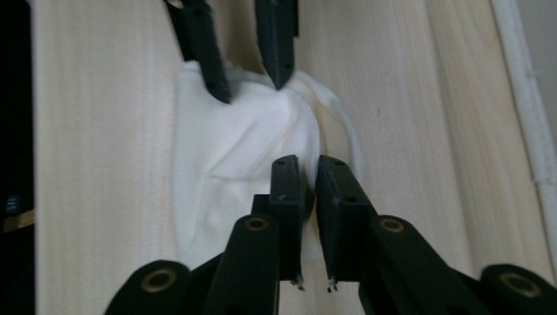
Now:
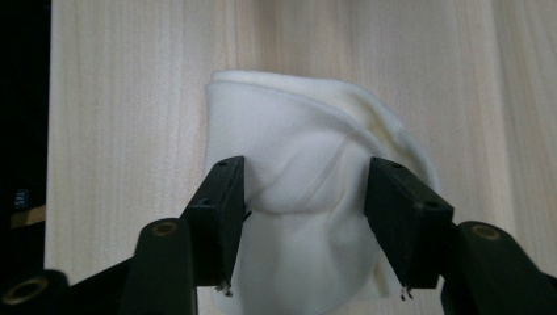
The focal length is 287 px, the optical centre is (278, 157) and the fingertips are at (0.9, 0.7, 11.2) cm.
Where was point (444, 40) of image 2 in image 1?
[384, 31]
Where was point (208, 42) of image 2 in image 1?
[175, 38]
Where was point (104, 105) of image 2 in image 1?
[85, 99]
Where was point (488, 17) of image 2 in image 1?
[421, 10]
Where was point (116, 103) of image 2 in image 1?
[95, 96]
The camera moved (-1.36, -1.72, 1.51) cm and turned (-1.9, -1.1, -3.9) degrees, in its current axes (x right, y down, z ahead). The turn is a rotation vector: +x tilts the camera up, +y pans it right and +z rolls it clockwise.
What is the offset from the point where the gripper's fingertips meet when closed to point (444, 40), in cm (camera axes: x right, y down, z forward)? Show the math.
Same point in image 1: (384, 31)
Lens distortion: small
Without the rotation = (384, 31) rotated by (1.9, 1.1, 3.9) degrees = (401, 26)
Shift in x = 401 − 444 = -43 px
Pixels from centre = 401 − 278 = 123 px
Depth = (focal length × move right − pixels from centre × move ahead) ÷ shift = (287 × (-1.36) − 123 × 1.51) ÷ (-43) = (-390.32 − 185.73) ÷ (-43) = -576.05 ÷ (-43) = 13.4 cm
Right of the camera ≈ 7.9 cm
Down from the camera ≈ -5.6 cm
From the fingertips = (right, down, depth) − fingertips = (7.9, -5.6, 13.4) − (0.9, 0.7, 11.2) = (7.0, -6.3, 2.2) cm
Is that point where the fingertips would close? no
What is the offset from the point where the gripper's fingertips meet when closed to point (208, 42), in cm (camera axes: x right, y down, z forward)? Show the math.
Same point in image 1: (175, 38)
Lens distortion: small
Without the rotation = (175, 38) rotated by (1.9, 1.1, 3.9) degrees = (188, 21)
Shift in y = 21 − 42 = -21 px
Pixels from centre = 21 − 157 = -136 px
Depth = (focal length × move down − pixels from centre × move ahead) ÷ shift = (287 × (-1.72) − (-136) × 1.51) ÷ (-21) = (-493.64 − (-205.36)) ÷ (-21) = -288.28 ÷ (-21) = 13.7 cm
Right of the camera = (x − centre x) × depth ÷ focal length = (208 − 278) × 13.7 ÷ 287 = -3.3 cm
Down from the camera = (y − centre y) × depth ÷ focal length = (42 − 157) × 13.7 ÷ 287 = -5.5 cm
From the fingertips = (right, down, depth) − fingertips = (-3.3, -5.5, 13.7) − (0.9, 0.7, 11.2) = (-4.2, -6.2, 2.5) cm
Is that point where the fingertips would close? no
